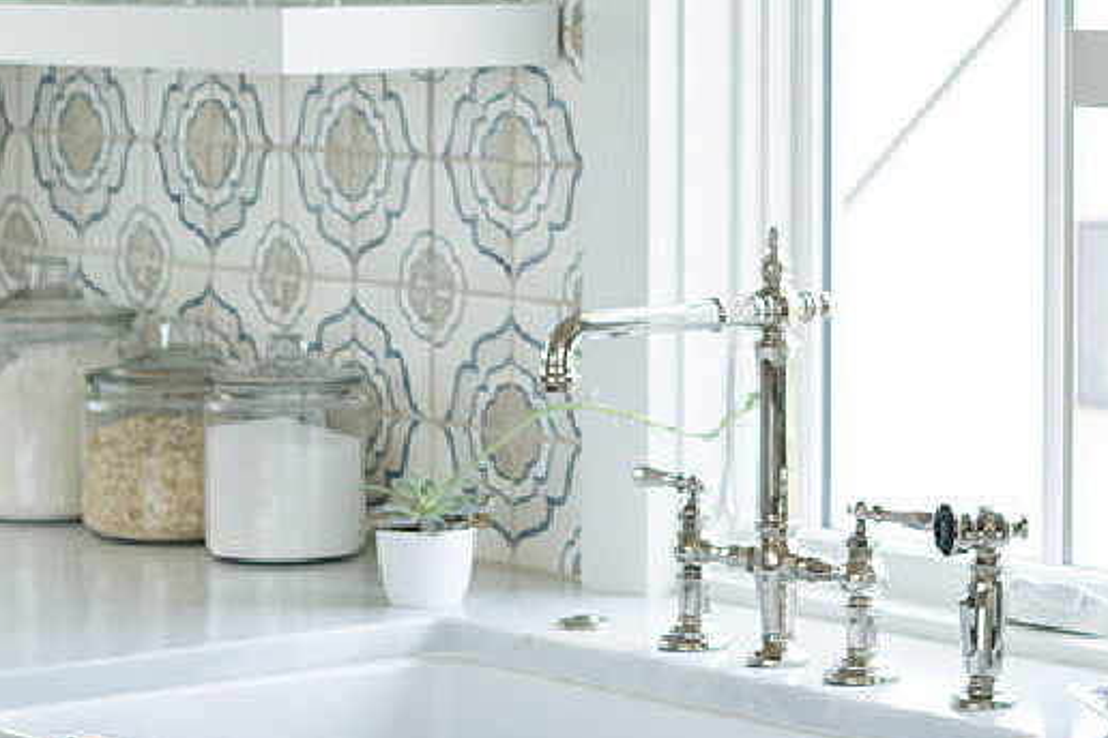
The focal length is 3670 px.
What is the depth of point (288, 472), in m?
3.520
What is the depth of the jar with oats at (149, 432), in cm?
363.7
